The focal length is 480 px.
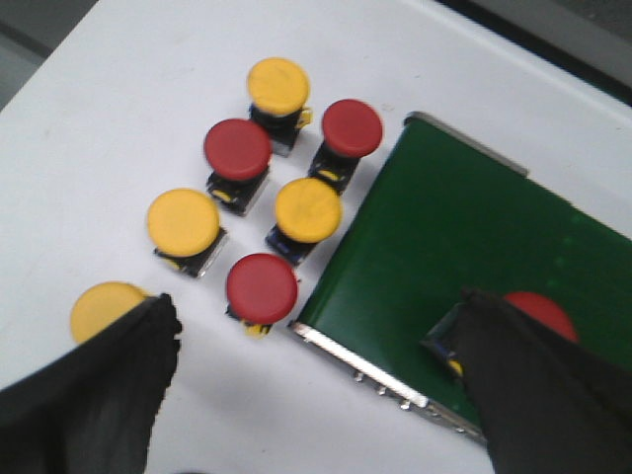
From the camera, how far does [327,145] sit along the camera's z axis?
11.48 inches

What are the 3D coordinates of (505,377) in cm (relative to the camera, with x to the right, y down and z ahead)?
(3.8, 3.3, 9.8)

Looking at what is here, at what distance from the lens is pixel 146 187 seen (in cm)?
33.8

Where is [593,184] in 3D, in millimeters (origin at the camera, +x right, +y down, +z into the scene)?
(221, -25, 389)

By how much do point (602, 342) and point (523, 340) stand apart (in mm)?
233

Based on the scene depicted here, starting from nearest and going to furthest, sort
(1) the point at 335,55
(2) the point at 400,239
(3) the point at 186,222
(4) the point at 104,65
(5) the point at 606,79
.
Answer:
(3) the point at 186,222 → (2) the point at 400,239 → (4) the point at 104,65 → (1) the point at 335,55 → (5) the point at 606,79

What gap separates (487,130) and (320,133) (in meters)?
0.135

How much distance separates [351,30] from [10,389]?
1.248 ft

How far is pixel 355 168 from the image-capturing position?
32.7cm

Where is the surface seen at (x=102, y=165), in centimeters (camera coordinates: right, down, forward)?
(-14.9, -3.5, 33.8)

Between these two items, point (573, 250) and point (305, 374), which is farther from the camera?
point (305, 374)

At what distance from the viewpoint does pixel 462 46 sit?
1.345 ft

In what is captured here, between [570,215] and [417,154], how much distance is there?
0.101 metres

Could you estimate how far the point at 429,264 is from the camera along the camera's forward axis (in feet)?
0.913

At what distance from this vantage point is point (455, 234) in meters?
0.286

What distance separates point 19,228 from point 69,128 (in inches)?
3.00

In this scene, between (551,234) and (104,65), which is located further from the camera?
(104,65)

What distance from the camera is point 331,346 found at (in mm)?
255

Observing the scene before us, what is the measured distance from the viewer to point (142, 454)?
0.330 feet

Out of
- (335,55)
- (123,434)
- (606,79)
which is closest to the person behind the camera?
(123,434)

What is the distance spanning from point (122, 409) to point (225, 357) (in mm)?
232

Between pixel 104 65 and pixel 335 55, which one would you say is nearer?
pixel 104 65

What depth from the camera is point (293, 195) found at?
27.0 cm
